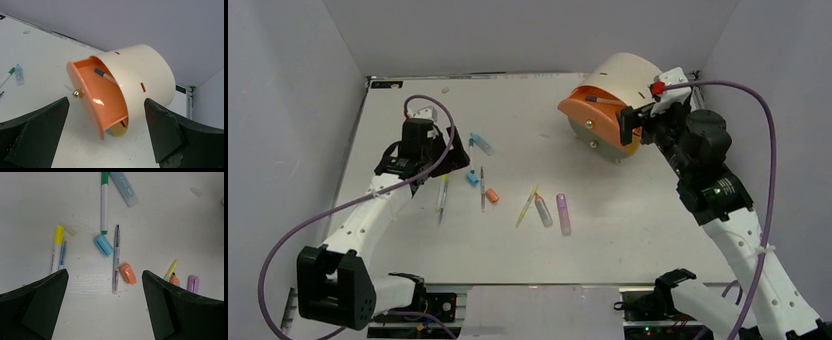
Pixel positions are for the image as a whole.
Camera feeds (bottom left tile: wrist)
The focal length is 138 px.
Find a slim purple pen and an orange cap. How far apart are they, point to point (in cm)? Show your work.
Slim purple pen: at (117, 260), depth ~ 28.1 cm
Orange cap: at (128, 273), depth ~ 28.5 cm
Gap in the image plane ~ 3.7 cm
Depth gap = 28.5 - 28.1 = 0.4 cm
Total distance = sqrt(gap in the image plane**2 + depth gap**2) = sqrt(3.7**2 + 0.4**2) = 3.7 cm
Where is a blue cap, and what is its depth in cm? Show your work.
Pixel: (104, 245)
Edge pixels: (98, 236), (110, 254)
Span in the image = sqrt((110 - 98)**2 + (254 - 236)**2) = 22 px
Physical span ~ 4.2 cm
Distance from the camera = focal length * physical span / span in the image = 138 * 4.2 / 22 = 26.3 cm
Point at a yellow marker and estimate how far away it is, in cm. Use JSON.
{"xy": [56, 249], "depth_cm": 24.3}
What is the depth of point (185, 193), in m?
0.322
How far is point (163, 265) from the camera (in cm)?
32.8
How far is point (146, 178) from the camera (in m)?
0.286
